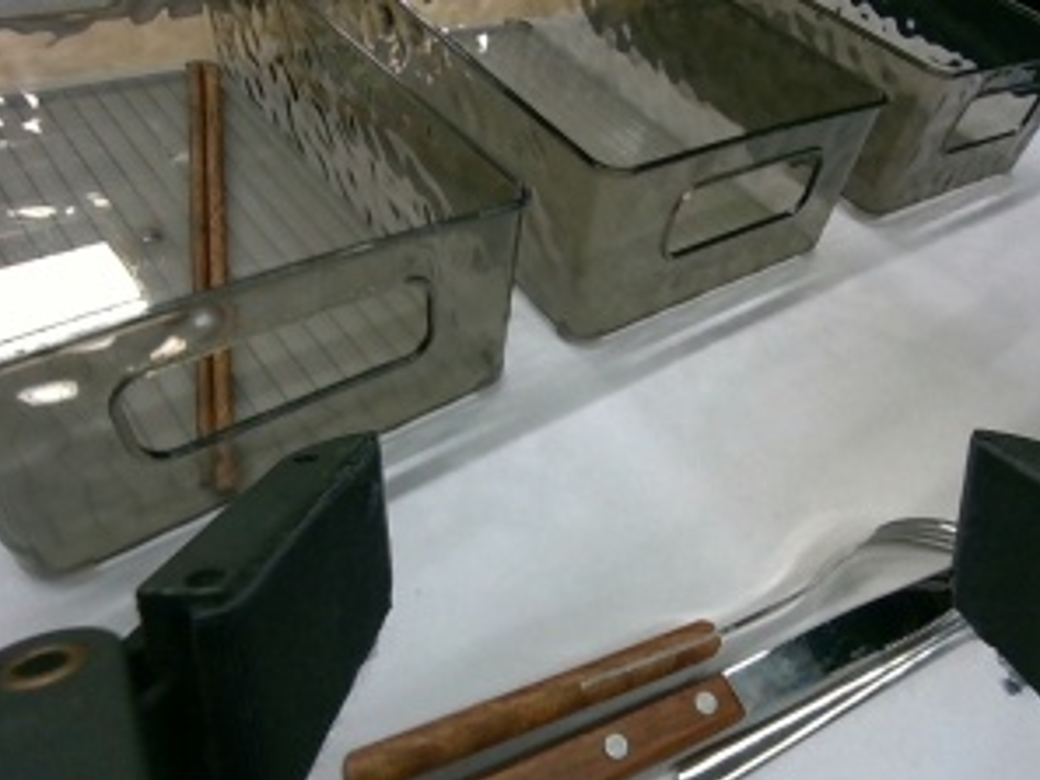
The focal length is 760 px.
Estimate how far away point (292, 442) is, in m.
0.219
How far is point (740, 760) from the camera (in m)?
0.199
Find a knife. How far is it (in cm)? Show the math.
Location: (565, 774)
Opposite edges: (654, 701), (677, 752)
Apparent size = √((677 − 654)² + (752 − 701)²) = 56 px
Actual size ≈ 1.3 cm
Depth = focal length × actual size / apparent size = 760 × 1.3 / 56 = 17.6 cm
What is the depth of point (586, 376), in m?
0.283
